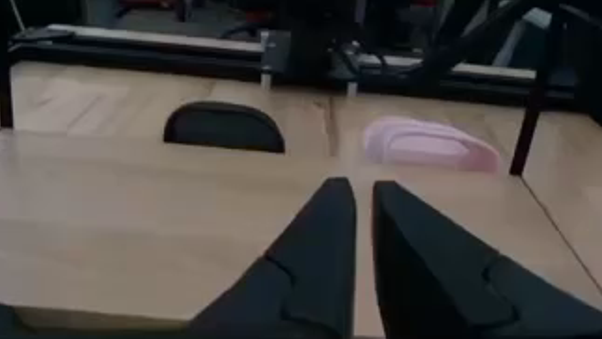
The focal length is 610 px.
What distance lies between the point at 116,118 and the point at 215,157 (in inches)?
9.02

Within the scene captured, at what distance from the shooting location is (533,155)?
2.173 feet

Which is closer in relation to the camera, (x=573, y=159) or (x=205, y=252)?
(x=205, y=252)

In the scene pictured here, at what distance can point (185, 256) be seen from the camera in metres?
0.343

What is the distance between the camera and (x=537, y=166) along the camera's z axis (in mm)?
637

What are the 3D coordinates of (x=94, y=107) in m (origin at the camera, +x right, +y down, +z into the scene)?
(-0.226, -0.069, 0.660)

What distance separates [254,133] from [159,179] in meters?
0.113

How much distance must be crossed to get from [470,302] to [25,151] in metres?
0.431

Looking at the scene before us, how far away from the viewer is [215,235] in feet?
1.197

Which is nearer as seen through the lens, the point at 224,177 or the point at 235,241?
the point at 235,241

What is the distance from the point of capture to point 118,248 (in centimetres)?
34.4

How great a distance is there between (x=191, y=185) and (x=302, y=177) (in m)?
0.081

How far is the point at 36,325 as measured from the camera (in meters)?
0.298

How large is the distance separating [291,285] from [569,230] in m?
0.507

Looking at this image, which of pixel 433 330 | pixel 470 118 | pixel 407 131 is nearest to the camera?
pixel 433 330

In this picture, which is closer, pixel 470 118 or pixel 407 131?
pixel 407 131

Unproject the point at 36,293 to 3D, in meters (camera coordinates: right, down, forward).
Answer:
(-0.130, 0.060, 0.305)

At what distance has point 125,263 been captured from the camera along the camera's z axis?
333mm

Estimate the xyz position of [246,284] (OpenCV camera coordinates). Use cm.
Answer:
(-0.6, 1.3, 7.0)

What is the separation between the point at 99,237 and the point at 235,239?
77 mm

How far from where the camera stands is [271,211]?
0.394 meters

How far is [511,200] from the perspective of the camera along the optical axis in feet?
1.448

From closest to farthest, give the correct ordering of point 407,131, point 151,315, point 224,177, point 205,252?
point 151,315, point 205,252, point 224,177, point 407,131
